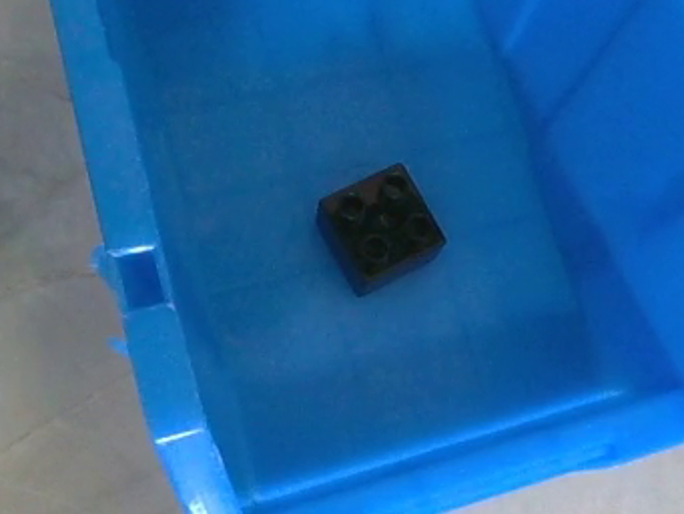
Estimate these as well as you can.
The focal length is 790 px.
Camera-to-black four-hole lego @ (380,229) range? 258 mm
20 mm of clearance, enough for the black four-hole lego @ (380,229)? no
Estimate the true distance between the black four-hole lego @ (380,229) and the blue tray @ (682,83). 104 mm
